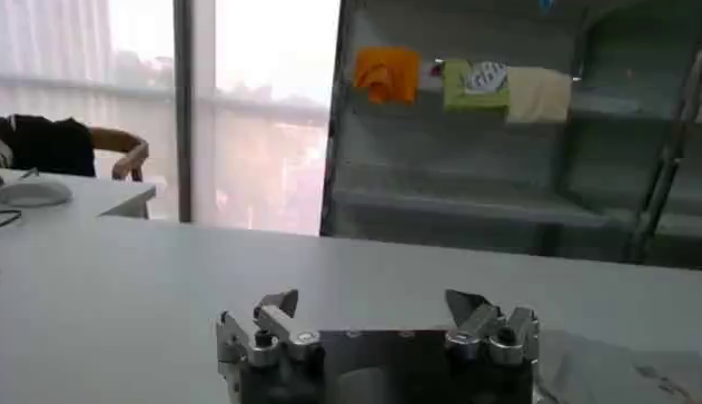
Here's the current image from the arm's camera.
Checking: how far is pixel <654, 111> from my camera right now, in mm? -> Depth: 1097 mm.
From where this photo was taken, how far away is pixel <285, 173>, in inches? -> Its depth is about 70.4 in.
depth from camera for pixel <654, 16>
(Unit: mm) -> The camera is 1308 mm from pixel <654, 16>.
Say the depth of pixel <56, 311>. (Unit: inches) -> Somewhere near 14.2 in.
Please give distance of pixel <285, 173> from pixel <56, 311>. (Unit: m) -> About 1.447 m apart.
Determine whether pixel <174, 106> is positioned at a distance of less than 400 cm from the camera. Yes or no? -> yes
